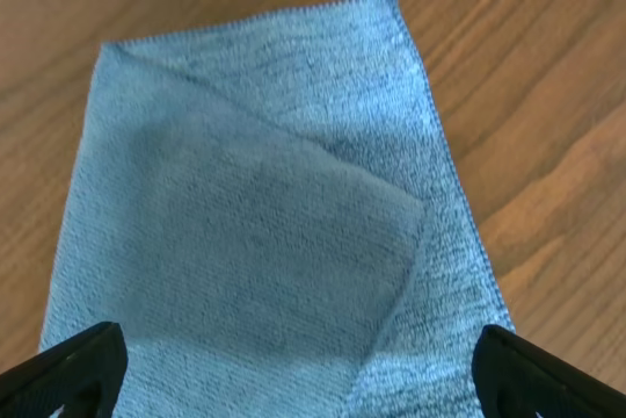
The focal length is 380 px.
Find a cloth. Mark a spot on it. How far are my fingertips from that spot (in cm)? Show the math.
Where the fingertips would meet: pixel (292, 343), depth ≈ 9.5 cm
Cloth: pixel (271, 244), depth ≈ 15.2 cm
Ahead = object depth - fingertip depth = 15.2 - 9.5 = 5.7 cm
Right of the fingertips ≈ -0.9 cm
Down from the fingertips ≈ -2.0 cm
Total distance = √(ahead² + right² + down²) = √(5.7² + (-0.9)² + (-2.0)²) = 6.1 cm
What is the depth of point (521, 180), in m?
0.146
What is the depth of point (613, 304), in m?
0.135
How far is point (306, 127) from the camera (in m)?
0.158
